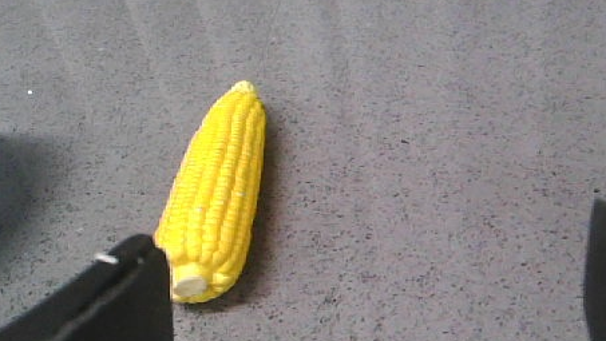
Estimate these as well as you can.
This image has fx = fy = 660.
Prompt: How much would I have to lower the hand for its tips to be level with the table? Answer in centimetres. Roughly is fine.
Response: around 19 centimeters

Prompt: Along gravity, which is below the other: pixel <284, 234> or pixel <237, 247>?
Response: pixel <284, 234>

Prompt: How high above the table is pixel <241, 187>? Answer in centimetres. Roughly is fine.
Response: around 4 centimeters

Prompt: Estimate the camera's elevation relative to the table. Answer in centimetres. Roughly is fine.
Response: around 28 centimeters

